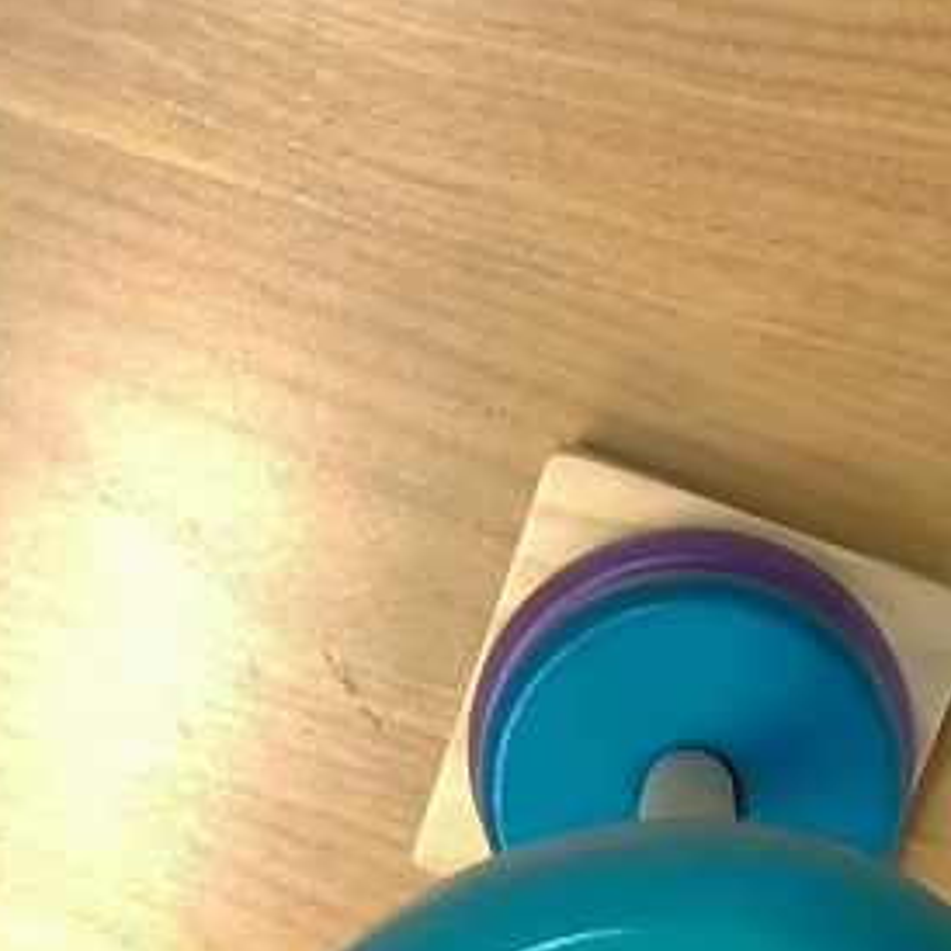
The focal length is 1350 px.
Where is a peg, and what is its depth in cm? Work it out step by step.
Position in the image: (685, 789)
Edge pixels: (643, 784), (734, 784)
Apparent span = 734 − 643 = 91 px
Physical span ≈ 1.3 cm
Depth = focal length × physical span ÷ apparent span = 1350 × 1.3 ÷ 91 = 19.3 cm
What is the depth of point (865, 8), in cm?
24.5
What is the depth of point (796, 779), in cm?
21.1
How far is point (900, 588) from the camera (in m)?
0.243
